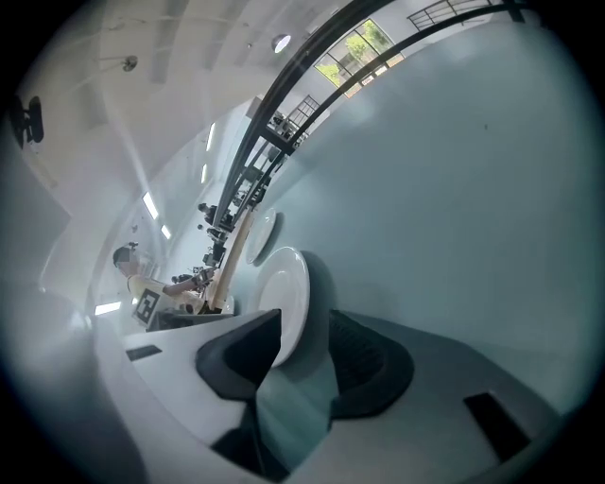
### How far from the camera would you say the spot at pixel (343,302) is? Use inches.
It's roughly 4.0in from the lens.

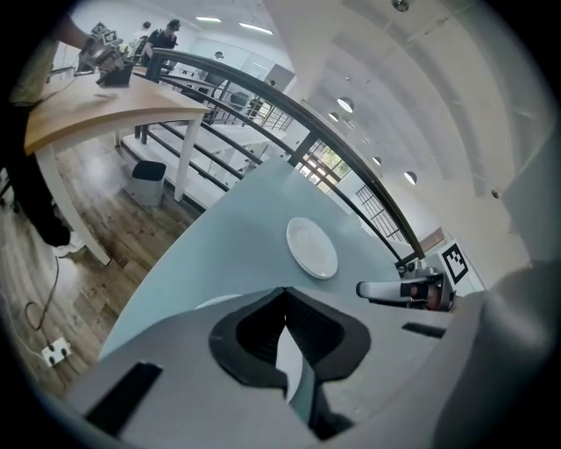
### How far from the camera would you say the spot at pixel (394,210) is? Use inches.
It's roughly 30.0in from the lens.

